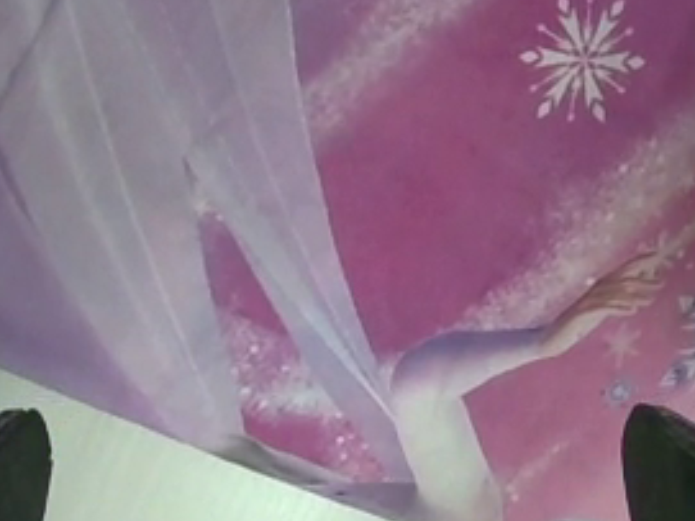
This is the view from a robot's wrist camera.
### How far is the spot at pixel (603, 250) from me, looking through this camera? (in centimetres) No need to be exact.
36

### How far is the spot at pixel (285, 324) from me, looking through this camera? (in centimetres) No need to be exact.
34

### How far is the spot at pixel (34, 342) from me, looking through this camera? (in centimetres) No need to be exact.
31

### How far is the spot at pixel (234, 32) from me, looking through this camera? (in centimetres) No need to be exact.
30

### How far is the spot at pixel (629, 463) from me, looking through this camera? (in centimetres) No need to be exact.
15

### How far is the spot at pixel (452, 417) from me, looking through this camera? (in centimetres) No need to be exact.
37

